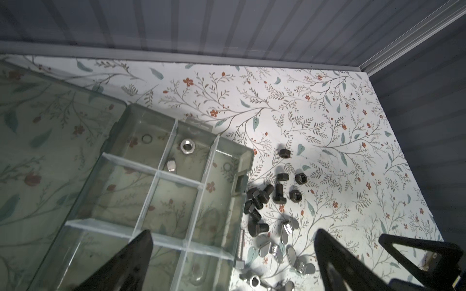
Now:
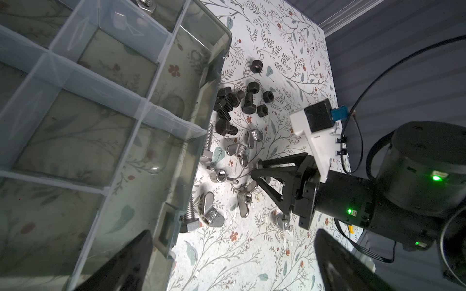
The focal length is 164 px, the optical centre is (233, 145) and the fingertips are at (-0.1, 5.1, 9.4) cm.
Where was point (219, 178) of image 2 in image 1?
[253, 284]
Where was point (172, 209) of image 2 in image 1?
out of view
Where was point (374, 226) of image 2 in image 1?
out of view
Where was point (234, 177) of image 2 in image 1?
[270, 275]
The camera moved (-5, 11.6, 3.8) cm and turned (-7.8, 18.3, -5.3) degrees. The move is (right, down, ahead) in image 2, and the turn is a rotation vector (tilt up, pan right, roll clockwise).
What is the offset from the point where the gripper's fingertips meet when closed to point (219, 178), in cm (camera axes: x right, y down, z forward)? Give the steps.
In image 1: (253, 284)
Lens distortion: small, but non-square pixels can throw off triangulation
Depth ≈ 22.8 cm
Right of the camera ≈ -1.9 cm
Down from the camera ≈ 4.2 cm
Offset = (right, down, depth) − fingertips = (-1.9, 4.2, 22.8) − (-0.1, 5.1, 9.4) = (-1.8, -0.9, 13.4) cm
Between the fingers? no
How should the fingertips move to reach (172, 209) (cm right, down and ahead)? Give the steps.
In image 1: out of view, so can't triangulate
Depth ≈ 16.5 cm
Right of the camera ≈ -6.1 cm
Down from the camera ≈ 6.0 cm
Offset = (right, down, depth) − fingertips = (-6.1, 6.0, 16.5) − (-0.1, 5.1, 9.4) = (-6.0, 0.9, 7.1) cm
Between the fingers? no
